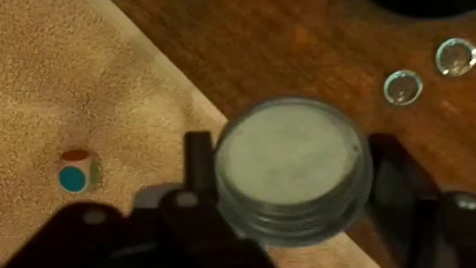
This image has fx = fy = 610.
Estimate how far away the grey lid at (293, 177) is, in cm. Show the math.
Actual size ≈ 4.5 cm
Endpoints: (293, 98), (293, 246)
Size in the image = 246 - 98 = 148 px
Distance from the camera = focal length * actual size / size in the image = 610 * 4.5 / 148 = 18.5 cm
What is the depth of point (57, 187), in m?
0.37
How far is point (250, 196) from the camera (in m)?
0.18
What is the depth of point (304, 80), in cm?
33.1
